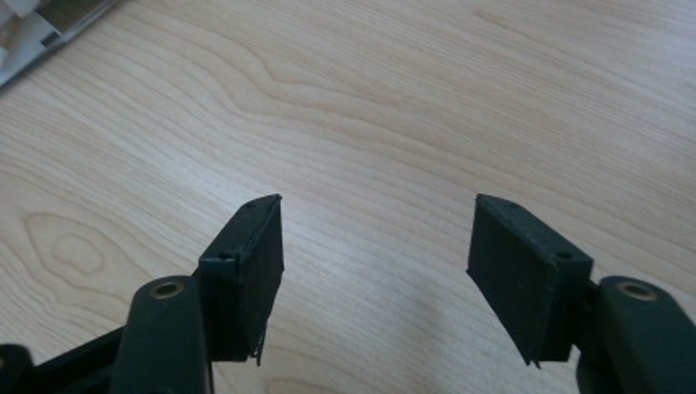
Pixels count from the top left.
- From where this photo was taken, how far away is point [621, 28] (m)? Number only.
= 0.207
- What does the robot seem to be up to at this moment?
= It seems to be holding its gripper open above a surface, with nothing grasped yet.
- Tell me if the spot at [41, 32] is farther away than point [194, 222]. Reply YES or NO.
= YES
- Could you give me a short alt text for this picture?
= Open black gripper over a wood-grain surface
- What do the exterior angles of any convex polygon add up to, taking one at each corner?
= They always add up to 360 degrees.
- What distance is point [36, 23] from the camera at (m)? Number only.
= 0.186
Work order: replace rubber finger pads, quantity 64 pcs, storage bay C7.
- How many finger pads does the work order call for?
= 64 pcs
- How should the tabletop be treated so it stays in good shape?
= Avoid dragging hard or sharp parts across it, so the surface doesn't get scratched.
